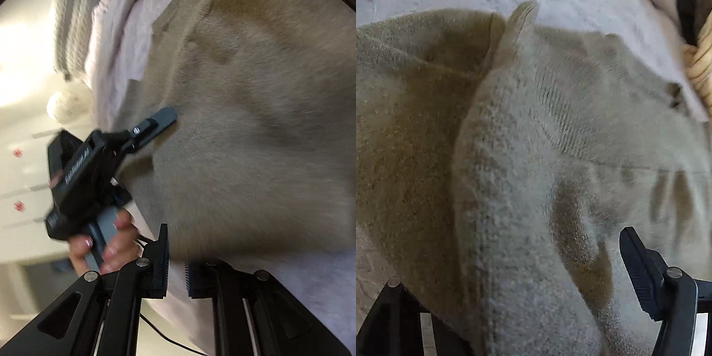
**distance from camera to point x=686, y=172? Reply in plain English.**
It's roughly 8.6 inches from the lens.

**distance from camera to point x=659, y=151? Reply in plain English.**
It's roughly 7.6 inches from the lens.

**distance from camera to point x=467, y=222? Reply in plain English.**
It's roughly 3.1 inches from the lens.

**distance from camera to point x=638, y=70? Reply in plain English.**
It's roughly 7.5 inches from the lens.

